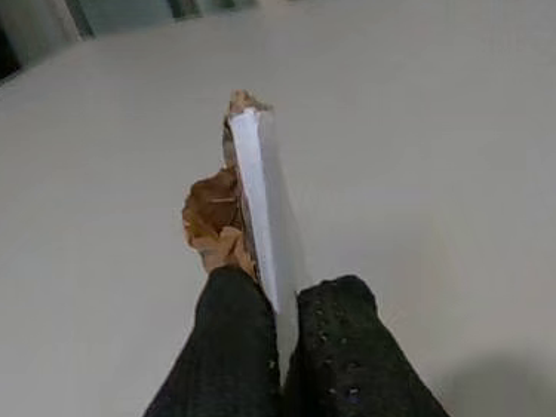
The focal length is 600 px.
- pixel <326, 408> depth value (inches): 2.6
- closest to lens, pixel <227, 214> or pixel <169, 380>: pixel <169, 380>
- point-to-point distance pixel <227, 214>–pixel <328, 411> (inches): 1.4
